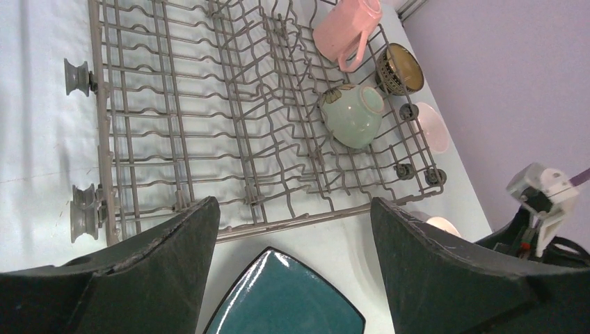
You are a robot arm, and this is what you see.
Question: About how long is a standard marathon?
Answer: A standard marathon is about 42.2 kilometres long.

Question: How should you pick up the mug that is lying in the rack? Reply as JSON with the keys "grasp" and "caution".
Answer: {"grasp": "hold it gently by the handle or the rim", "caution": "lift it clear of the wire tines before moving sideways, as it may chip"}

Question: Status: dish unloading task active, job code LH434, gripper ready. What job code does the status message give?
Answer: LH434

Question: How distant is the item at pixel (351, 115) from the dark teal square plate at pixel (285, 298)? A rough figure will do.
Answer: approx. 29cm

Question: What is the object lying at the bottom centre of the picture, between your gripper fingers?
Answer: A plate

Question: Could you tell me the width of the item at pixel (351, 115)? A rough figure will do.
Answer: approx. 10cm

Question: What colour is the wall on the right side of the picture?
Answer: Pale purple

